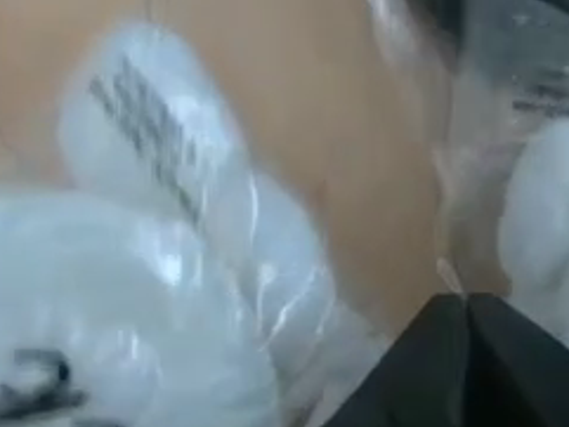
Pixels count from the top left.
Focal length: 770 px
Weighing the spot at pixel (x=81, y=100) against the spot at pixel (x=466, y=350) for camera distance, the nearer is the spot at pixel (x=466, y=350).
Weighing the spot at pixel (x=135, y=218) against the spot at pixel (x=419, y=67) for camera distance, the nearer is the spot at pixel (x=135, y=218).
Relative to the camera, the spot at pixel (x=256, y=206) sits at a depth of 110 millimeters.
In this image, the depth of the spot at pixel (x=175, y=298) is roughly 101 millimeters.
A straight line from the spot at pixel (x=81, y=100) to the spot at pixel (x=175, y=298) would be 30 millimeters long.
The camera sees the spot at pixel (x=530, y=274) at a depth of 109 millimeters.
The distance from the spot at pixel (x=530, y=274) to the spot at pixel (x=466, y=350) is 30 millimeters.
